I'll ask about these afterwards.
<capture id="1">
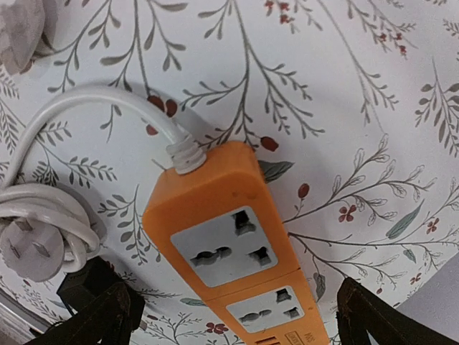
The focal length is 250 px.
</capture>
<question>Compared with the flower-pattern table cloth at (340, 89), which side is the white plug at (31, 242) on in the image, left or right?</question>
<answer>Left.</answer>
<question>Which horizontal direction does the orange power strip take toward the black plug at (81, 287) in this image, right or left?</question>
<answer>Left.</answer>
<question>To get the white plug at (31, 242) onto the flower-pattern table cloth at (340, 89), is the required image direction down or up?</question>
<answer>Up.</answer>
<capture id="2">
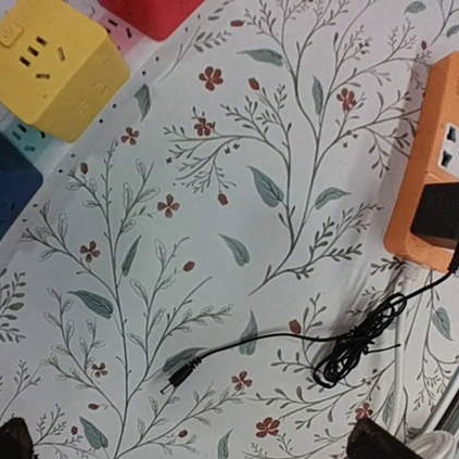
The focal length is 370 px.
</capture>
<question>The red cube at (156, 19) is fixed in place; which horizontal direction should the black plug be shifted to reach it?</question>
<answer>Left.</answer>
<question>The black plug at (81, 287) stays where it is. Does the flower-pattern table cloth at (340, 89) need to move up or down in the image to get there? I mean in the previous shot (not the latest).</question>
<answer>Down.</answer>
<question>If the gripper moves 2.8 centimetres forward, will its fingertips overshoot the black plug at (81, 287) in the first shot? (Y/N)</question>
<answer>Y.</answer>
